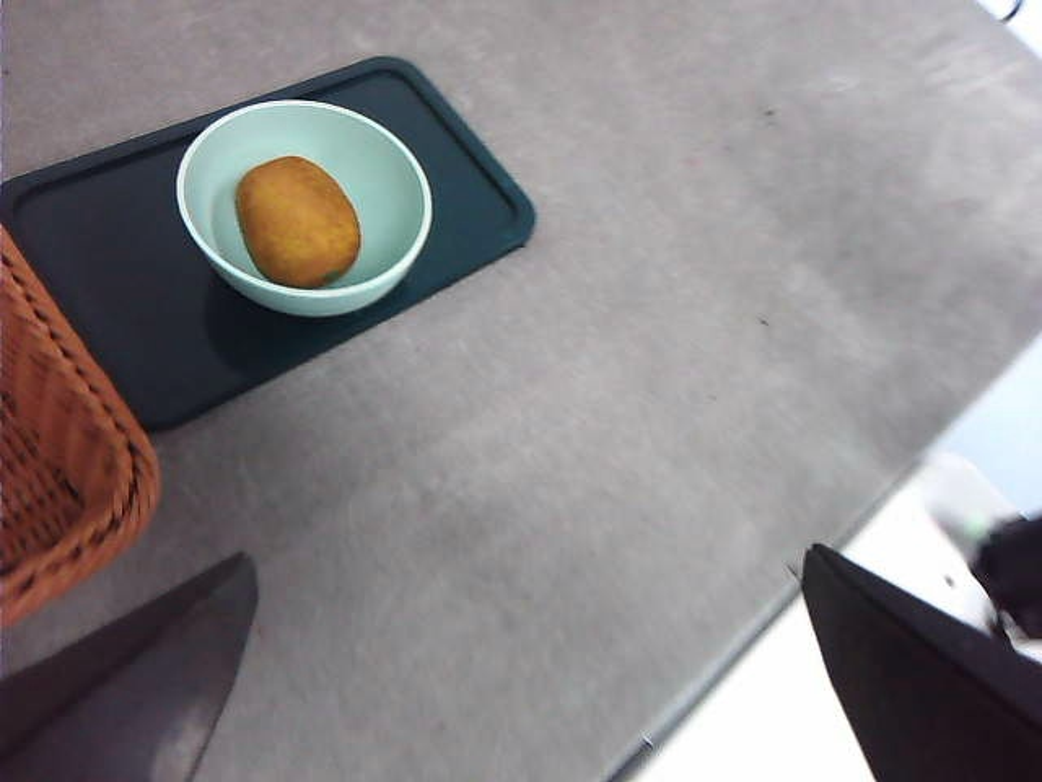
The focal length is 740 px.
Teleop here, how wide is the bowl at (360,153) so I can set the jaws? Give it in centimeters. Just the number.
12.5
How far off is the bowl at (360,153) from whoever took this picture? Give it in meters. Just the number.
0.411
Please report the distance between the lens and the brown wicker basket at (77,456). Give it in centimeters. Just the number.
31.3
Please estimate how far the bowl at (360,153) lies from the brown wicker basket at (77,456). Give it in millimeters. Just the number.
211
